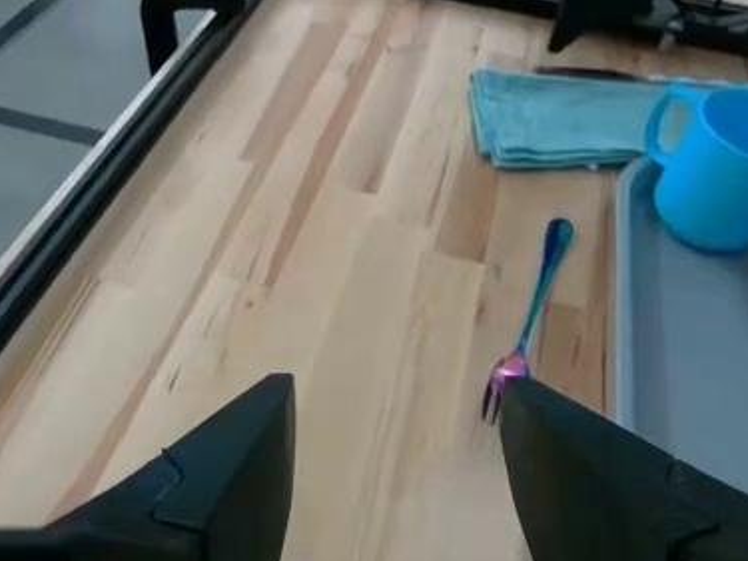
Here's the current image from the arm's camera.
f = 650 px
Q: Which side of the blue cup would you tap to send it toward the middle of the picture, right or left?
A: right
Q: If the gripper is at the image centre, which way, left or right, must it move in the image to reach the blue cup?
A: right
